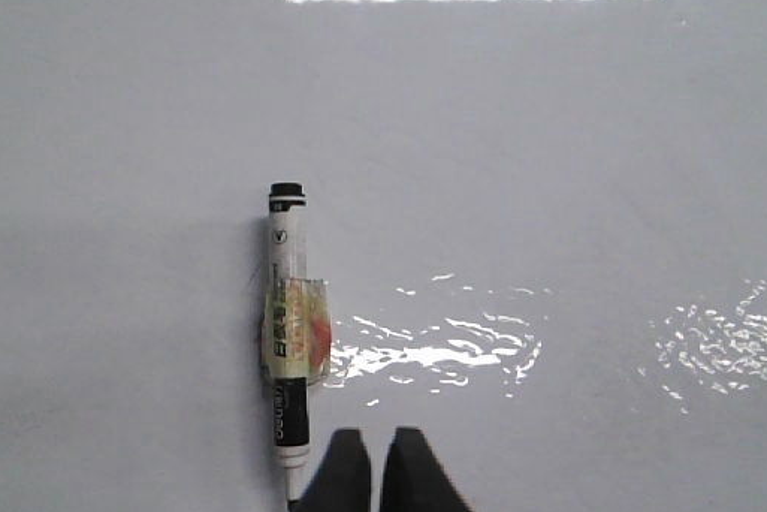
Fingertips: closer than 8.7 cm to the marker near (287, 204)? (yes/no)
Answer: No.
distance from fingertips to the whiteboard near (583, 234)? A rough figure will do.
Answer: Around 10 in to the whiteboard near (583, 234).
